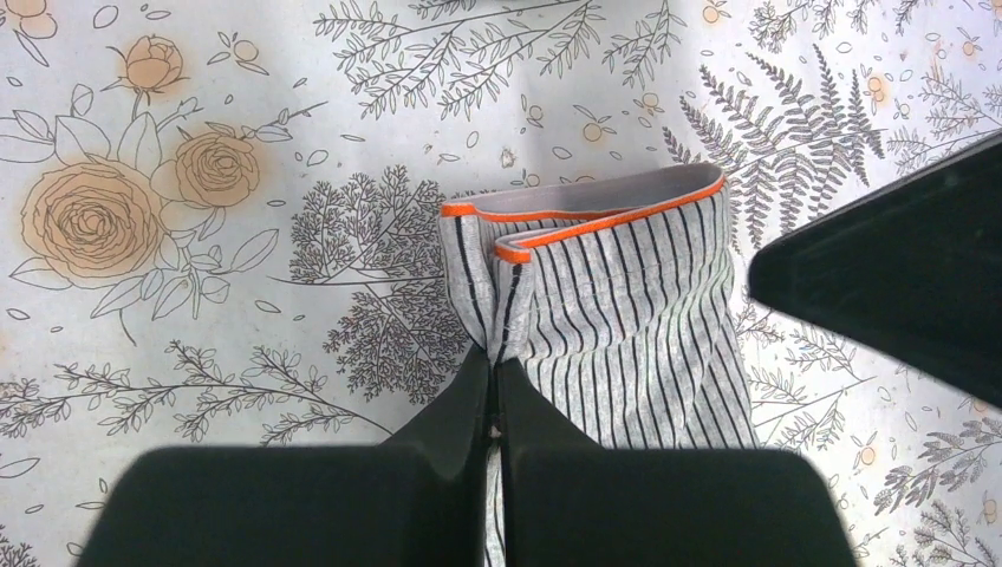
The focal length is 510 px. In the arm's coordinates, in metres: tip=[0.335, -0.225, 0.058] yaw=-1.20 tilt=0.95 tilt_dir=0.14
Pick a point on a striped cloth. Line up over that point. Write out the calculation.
Striped cloth: pixel (590, 268)
Going straight down, the gripper lands at: (457, 342)
Error right in the image ≈ 0.032 m
Error up in the image ≈ 0.026 m
Image right, in the arm's axes = (cos(yaw), sin(yaw)) = (cos(-1.20), sin(-1.20)) = (0.362, -0.932)
Image up, in the arm's axes = (-sin(yaw), cos(yaw)) = (0.932, 0.362)
Move = error right × image right + error up × image up = 0.032 × (0.362, -0.932) + 0.026 × (0.932, 0.362) = (0.036, -0.020) m
Goal = tip + move = (0.335, -0.225) + (0.036, -0.020) = (0.371, -0.245) m
Distance to move = √(0.036² + (-0.020)²) = 0.041 m
Lined up before moving (within 0.02 m)? 0.041 ≥ 0.02, so no
